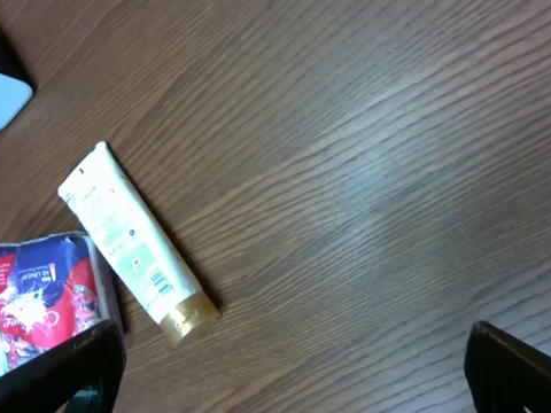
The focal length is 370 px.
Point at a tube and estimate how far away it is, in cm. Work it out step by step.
Position in the image: (98, 193)
Edges: (79, 164), (195, 337)
Apparent span = √((195 − 79)² + (337 − 164)²) = 208 px
Real span ≈ 21.3 cm
Depth = focal length × real span ÷ apparent span = 370 × 21.3 ÷ 208 = 37.9 cm
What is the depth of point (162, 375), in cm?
38.5
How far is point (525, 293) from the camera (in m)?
0.266
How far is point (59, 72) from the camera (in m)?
0.396
